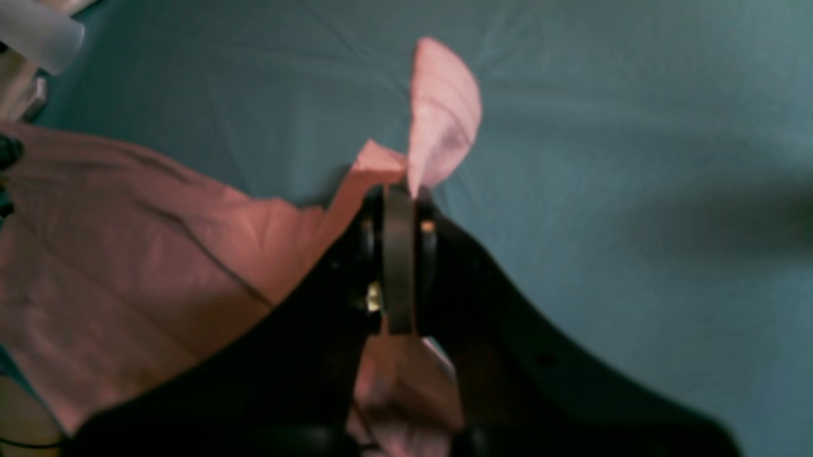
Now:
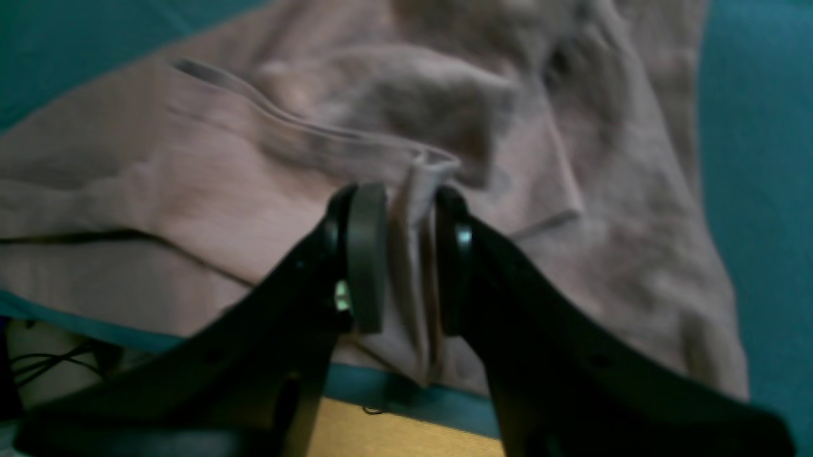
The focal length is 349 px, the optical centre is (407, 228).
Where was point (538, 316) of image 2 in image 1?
on the gripper
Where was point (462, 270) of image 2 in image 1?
on the gripper
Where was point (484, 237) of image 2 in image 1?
on the gripper
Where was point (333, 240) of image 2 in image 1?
on the gripper
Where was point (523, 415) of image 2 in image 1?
on the gripper
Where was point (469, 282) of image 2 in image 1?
on the gripper
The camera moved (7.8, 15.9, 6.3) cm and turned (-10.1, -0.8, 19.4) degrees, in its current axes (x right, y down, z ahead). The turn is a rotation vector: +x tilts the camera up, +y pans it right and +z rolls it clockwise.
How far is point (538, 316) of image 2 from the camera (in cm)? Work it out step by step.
Same point in image 1: it moves with the camera, so can't triangulate
Depth ≈ 6.5 cm
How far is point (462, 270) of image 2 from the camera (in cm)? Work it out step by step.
Same point in image 1: it moves with the camera, so can't triangulate
Depth ≈ 8.6 cm
